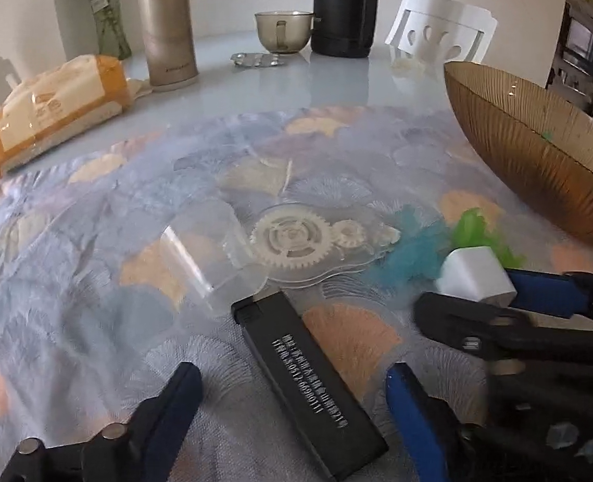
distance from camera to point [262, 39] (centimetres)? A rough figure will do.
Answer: Approx. 50 cm.
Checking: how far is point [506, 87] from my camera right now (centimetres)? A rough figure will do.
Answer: Approx. 27 cm.
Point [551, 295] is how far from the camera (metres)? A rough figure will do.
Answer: Approx. 0.11 m.
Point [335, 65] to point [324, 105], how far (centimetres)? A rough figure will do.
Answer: Approx. 20 cm.
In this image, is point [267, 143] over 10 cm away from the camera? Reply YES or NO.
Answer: YES.
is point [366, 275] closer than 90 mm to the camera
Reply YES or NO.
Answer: NO.
